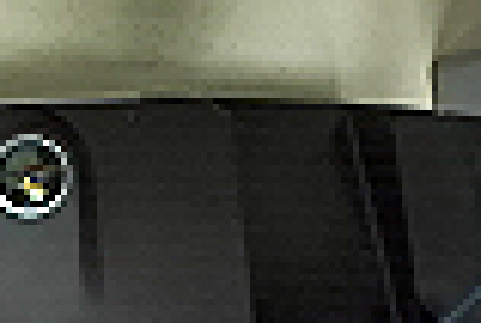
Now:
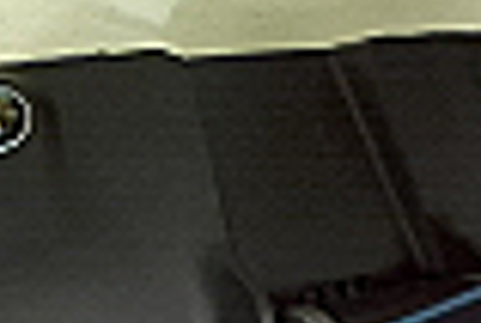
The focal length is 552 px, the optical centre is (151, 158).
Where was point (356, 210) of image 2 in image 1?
[356, 285]
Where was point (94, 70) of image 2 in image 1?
[137, 118]
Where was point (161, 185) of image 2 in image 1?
[196, 263]
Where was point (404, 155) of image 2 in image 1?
[410, 238]
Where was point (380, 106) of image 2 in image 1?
[393, 183]
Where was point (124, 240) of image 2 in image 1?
out of view
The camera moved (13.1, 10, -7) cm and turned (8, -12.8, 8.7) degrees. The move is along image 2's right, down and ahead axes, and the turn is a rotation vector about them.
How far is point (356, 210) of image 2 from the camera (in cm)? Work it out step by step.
Same point in image 1: (356, 285)
Lens distortion: small
Corrected for the turn = (356, 285) rotated by (-8, 12.8, -8.7) degrees = (552, 342)
Shift in x = 552 − 356 = 196 px
Pixels from centre = 552 − 151 = 401 px
Depth = (focal length × move right − pixels from centre × move ahead) ÷ shift = (552 × 13.1 − 401 × (-7)) ÷ 196 = (7231.2 − (-2807)) ÷ 196 = 10038.2 ÷ 196 = 51.2 cm
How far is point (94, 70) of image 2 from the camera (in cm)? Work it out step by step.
Same point in image 1: (137, 118)
Lens distortion: small
Corrected for the turn = (137, 118) rotated by (-8, 12.8, -8.7) degrees = (261, 188)
Shift in x = 261 − 94 = 167 px
Pixels from centre = 261 − 151 = 110 px
Depth = (focal length × move right − pixels from centre × move ahead) ÷ shift = (552 × 13.1 − 110 × (-7)) ÷ 167 = (7231.2 − (-770)) ÷ 167 = 8001.2 ÷ 167 = 47.9 cm
